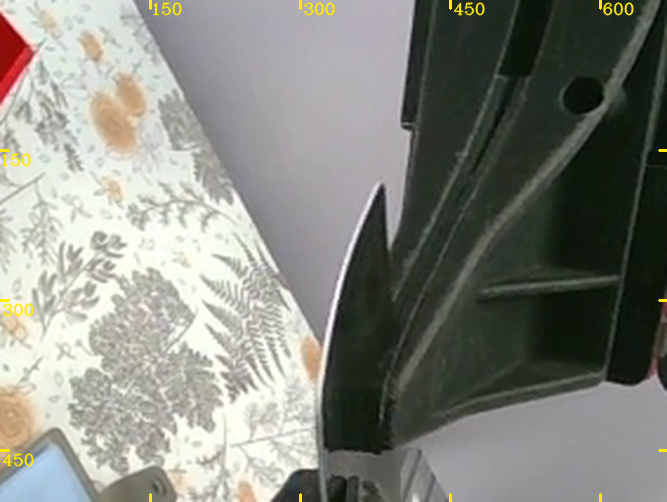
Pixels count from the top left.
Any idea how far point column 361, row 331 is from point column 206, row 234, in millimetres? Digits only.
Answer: 501
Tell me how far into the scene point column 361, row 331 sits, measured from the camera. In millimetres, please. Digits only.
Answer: 161
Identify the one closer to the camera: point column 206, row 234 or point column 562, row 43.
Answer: point column 562, row 43
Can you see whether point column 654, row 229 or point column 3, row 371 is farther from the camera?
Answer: point column 3, row 371
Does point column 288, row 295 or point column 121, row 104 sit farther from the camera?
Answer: point column 288, row 295
